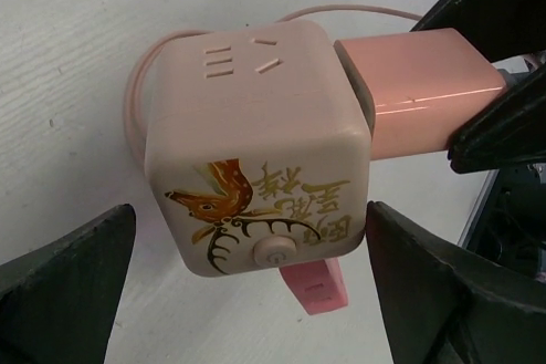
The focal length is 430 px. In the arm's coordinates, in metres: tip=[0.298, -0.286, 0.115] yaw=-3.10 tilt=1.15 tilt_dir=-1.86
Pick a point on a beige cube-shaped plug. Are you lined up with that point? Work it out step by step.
Beige cube-shaped plug: at (259, 134)
Spot straight below the gripper: (250, 208)
Gap right in the image ≈ -0.028 m (as if seen from straight overhead; perspective puts the point's pixel right of the landing spot)
Gap up in the image ≈ 0.015 m
Image right, in the arm's axes = (cos(yaw), sin(yaw)) = (cos(-3.10), sin(-3.10)) = (-0.999, -0.042)
Image up, in the arm's axes = (-sin(yaw), cos(yaw)) = (0.042, -0.999)
Move = gap right × image right + gap up × image up = -0.028 × (-0.999, -0.042) + 0.015 × (0.042, -0.999) = (0.029, -0.014) m
Goal = tip + move = (0.298, -0.286) + (0.029, -0.014) = (0.327, -0.300) m
Length of the move = √(0.029² + (-0.014)²) = 0.032 m
Lined up (within 0.02 m)? 0.032 ≥ 0.02, so no
